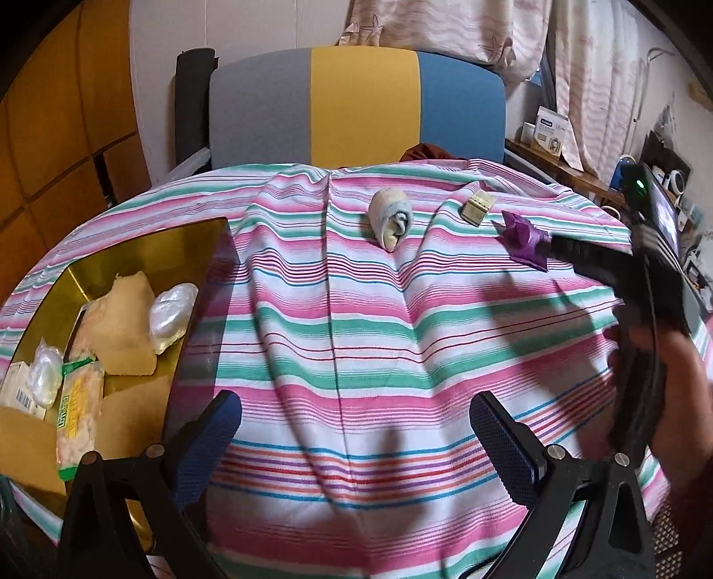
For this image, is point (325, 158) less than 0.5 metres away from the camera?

no

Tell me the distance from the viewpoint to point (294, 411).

roughly 14.9 centimetres

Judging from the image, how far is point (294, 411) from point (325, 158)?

roughly 90.1 centimetres

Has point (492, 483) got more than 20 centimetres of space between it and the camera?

no

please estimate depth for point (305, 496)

roughly 12.4 centimetres

